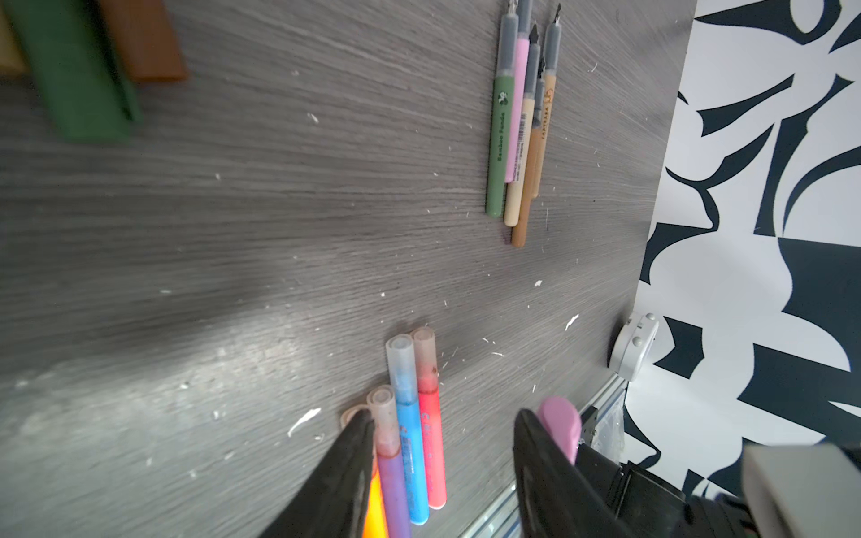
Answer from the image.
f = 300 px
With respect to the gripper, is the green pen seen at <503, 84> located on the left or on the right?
That's right.
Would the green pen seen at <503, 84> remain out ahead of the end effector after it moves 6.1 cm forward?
Yes
